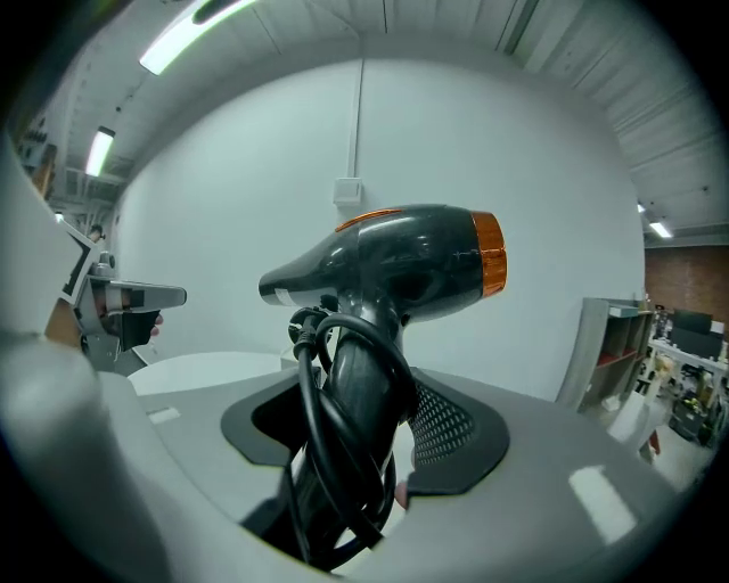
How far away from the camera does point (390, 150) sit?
495 millimetres

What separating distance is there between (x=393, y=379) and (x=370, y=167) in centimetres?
61.8

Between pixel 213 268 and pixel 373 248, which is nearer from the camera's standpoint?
pixel 373 248

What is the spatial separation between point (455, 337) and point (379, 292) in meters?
0.526

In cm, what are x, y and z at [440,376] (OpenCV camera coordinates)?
(4.3, 5.1, 8.8)

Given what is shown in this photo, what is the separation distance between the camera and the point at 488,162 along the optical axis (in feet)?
1.470

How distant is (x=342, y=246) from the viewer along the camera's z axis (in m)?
0.111

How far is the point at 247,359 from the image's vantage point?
53.5 centimetres

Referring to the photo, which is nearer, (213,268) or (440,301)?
(440,301)

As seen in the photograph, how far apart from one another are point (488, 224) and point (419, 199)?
47.4cm

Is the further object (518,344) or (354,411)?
(518,344)

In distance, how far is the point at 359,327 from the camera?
0.300ft

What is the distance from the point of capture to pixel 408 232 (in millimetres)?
99

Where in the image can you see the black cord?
(305, 383)

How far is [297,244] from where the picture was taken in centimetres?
56.8

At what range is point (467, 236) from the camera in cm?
9.6

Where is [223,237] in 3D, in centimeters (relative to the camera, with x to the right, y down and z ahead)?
(-62.2, -21.9, 61.7)

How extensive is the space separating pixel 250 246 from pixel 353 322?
0.700 metres
